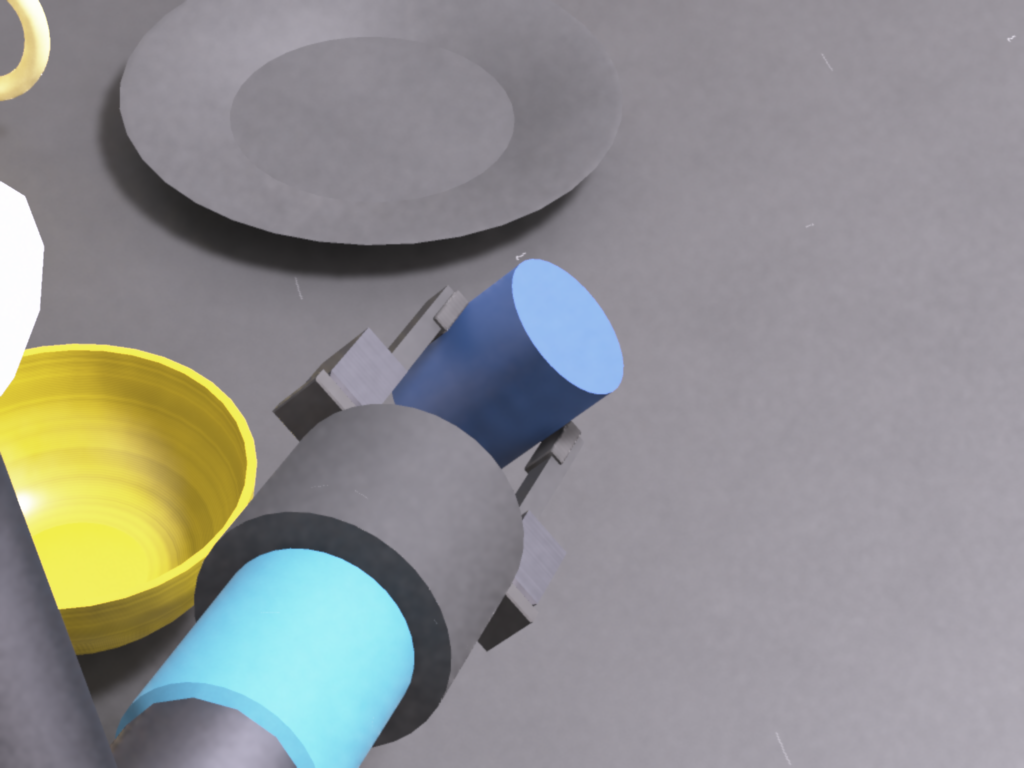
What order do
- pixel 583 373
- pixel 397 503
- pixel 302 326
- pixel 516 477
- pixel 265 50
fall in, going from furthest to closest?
pixel 265 50, pixel 302 326, pixel 516 477, pixel 583 373, pixel 397 503

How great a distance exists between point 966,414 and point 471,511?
1.097 ft

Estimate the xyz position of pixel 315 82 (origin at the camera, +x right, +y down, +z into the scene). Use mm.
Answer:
(-86, -131, 1029)

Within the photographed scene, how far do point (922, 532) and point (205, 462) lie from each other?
25.5 cm

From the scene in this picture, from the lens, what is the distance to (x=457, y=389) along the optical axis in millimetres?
710

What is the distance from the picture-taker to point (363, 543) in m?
0.581

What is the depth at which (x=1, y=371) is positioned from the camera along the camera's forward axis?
1.466 ft

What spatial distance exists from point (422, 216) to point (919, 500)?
0.233 metres

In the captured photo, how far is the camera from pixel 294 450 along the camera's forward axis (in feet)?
2.077

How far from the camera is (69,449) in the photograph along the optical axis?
0.830m

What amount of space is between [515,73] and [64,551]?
1.095 ft

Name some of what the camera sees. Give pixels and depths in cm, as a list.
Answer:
- plate [371,112]: 101.4 cm

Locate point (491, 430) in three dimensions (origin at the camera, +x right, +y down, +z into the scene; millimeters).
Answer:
(-6, 14, 713)

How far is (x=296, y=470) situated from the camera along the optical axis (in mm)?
608

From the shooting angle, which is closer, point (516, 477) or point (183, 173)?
point (516, 477)

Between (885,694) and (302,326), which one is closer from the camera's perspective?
(885,694)

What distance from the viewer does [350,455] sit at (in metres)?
0.608

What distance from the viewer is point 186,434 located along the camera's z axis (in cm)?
82.0
